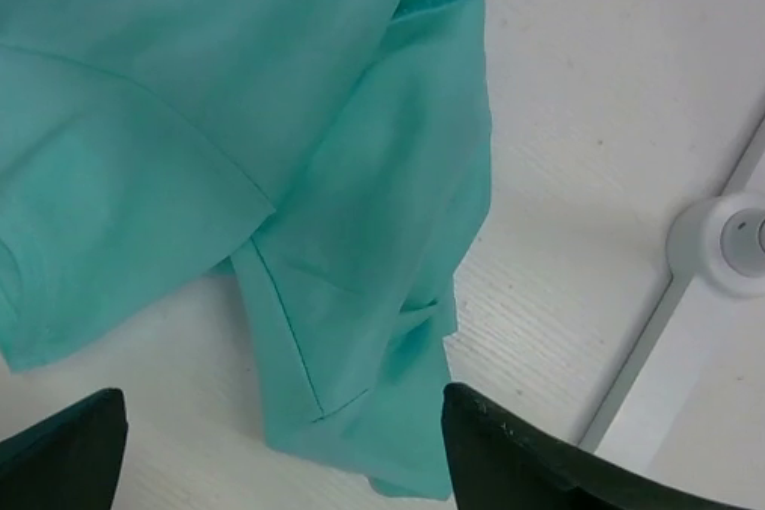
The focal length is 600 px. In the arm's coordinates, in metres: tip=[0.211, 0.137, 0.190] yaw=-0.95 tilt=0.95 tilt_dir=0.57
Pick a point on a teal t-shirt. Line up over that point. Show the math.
Teal t-shirt: pixel (125, 124)
Spot straight below the gripper: (277, 383)
Offset right in the image: about -0.061 m
Offset up in the image: about 0.107 m
Image right, in the arm's axes = (cos(yaw), sin(yaw)) = (cos(-0.95), sin(-0.95)) = (0.582, -0.813)
Image up, in the arm's axes = (-sin(yaw), cos(yaw)) = (0.813, 0.582)
Move = offset right * image right + offset up * image up = -0.061 * (0.582, -0.813) + 0.107 * (0.813, 0.582) = (0.051, 0.112) m
Goal = tip + move = (0.211, 0.137) + (0.051, 0.112) = (0.262, 0.249) m
Length of the move = sqrt(0.051^2 + 0.112^2) = 0.123 m
Lined up already (within 0.02 m)? 0.123 >= 0.02, so no
